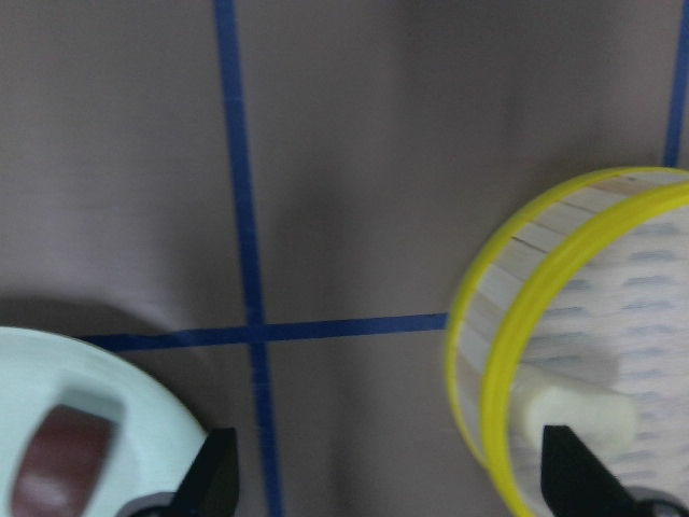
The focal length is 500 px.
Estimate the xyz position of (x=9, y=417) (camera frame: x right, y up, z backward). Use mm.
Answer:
(-178, -83, -261)

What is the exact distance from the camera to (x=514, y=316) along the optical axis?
22.6 centimetres

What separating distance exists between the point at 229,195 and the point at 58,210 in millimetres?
82

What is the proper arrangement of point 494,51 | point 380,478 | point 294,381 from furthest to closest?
point 380,478 → point 294,381 → point 494,51

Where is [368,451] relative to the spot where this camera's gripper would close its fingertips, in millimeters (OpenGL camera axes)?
(1, -59, -144)

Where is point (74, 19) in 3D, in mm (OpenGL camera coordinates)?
(-122, 107, -222)

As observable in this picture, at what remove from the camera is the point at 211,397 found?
27.9cm

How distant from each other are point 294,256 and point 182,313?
0.217 ft

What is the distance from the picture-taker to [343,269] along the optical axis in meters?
0.272

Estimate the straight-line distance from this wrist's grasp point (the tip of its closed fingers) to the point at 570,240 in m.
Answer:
0.121

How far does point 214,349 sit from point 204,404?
0.111 ft

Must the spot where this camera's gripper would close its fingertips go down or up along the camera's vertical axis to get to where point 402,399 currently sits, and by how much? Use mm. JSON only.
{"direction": "down", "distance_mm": 25}

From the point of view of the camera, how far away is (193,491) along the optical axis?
11.2 centimetres

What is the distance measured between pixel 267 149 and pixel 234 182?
0.078 feet

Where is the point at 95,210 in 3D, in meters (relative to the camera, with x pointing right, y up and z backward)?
(-0.123, 0.024, -0.244)

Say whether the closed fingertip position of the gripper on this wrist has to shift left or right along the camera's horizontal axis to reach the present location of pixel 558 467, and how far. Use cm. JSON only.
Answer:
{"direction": "right", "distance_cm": 4.4}

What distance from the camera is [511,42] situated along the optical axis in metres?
0.255

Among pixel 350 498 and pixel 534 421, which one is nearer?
pixel 534 421

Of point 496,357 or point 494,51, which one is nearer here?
point 496,357

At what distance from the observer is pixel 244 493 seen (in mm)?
298

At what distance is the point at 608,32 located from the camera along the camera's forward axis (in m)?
0.261

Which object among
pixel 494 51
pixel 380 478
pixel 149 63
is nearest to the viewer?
pixel 149 63

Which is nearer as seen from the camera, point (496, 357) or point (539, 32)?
point (496, 357)

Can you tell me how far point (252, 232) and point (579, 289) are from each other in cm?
17.9

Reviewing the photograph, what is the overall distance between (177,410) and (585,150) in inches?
10.16

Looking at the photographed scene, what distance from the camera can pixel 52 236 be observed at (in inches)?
9.60

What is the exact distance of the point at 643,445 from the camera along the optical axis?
0.953ft
